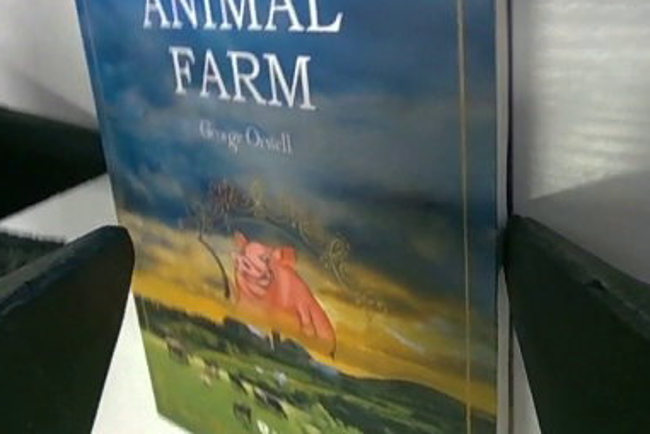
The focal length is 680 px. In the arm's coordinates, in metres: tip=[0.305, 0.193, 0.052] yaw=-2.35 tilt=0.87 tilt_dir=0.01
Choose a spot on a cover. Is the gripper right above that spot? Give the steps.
Cover: pixel (302, 113)
Where the gripper would land: (353, 220)
Offset right in the image ~ -0.013 m
Offset up in the image ~ 0.023 m
Image right, in the arm's axes = (cos(yaw), sin(yaw)) = (cos(-2.35), sin(-2.35)) = (-0.703, -0.711)
Image up, in the arm's axes = (-sin(yaw), cos(yaw)) = (0.711, -0.703)
Move = offset right * image right + offset up * image up = -0.013 * (-0.703, -0.711) + 0.023 * (0.711, -0.703) = (0.025, -0.007) m
Goal = tip + move = (0.305, 0.193) + (0.025, -0.007) = (0.330, 0.186) m
Length of the move = sqrt(0.025**2 + (-0.007)**2) = 0.026 m
Lined up (within 0.02 m)? 0.026 >= 0.02, so no
